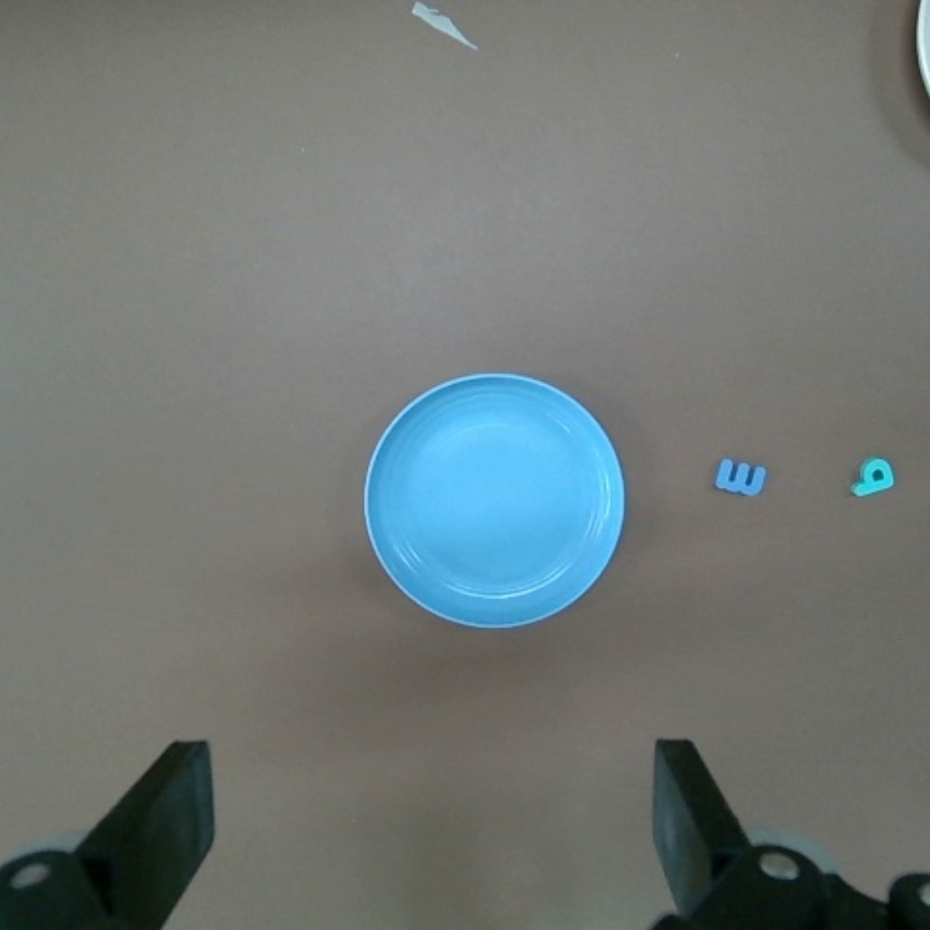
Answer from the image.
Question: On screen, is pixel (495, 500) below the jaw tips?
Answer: No.

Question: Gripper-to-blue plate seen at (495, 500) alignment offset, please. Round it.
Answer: Shift 2 cm right and 0 cm up.

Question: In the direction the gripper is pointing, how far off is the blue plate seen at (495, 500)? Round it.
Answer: Estimated 43 cm.

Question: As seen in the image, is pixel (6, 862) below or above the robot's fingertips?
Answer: Pixel (6, 862) appears below the robot's fingertips in the image.

